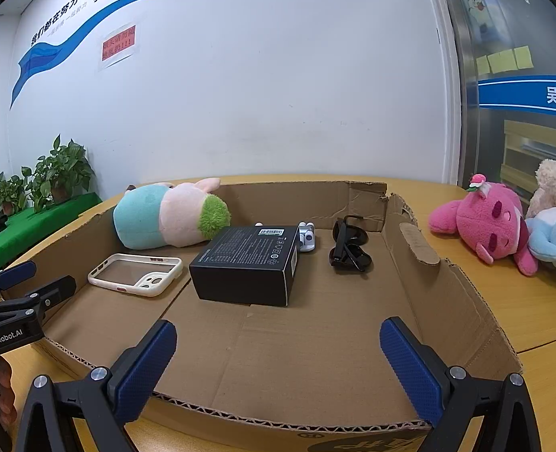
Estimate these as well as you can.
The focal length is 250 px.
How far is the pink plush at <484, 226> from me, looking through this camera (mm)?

264 millimetres

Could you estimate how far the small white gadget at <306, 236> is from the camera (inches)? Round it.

14 inches

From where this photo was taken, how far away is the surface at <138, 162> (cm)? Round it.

81 centimetres

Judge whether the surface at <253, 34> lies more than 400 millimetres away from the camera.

yep

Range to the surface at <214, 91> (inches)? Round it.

28 inches

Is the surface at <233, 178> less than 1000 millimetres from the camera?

yep

